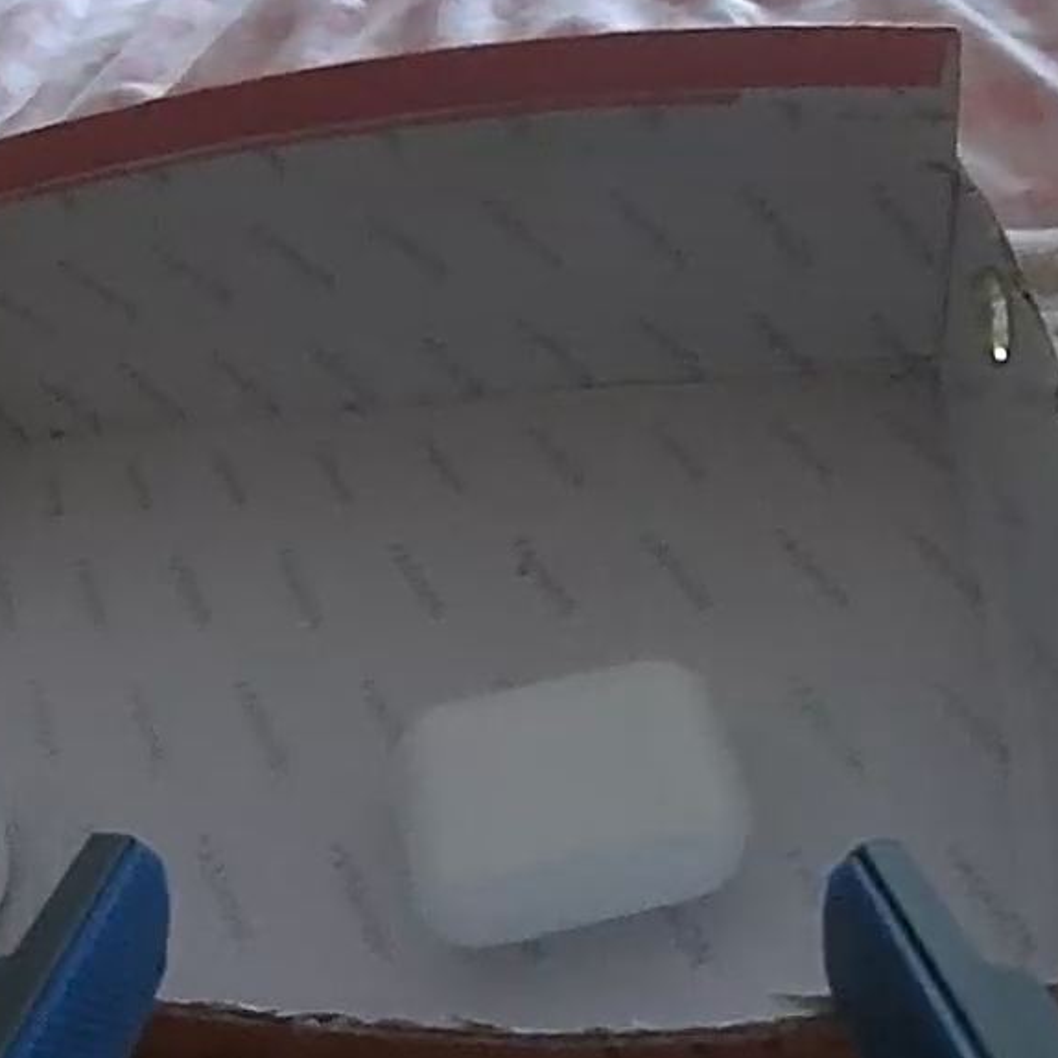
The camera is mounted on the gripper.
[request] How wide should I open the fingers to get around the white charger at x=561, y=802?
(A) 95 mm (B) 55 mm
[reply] B
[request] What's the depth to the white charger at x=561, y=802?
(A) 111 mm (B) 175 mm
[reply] B
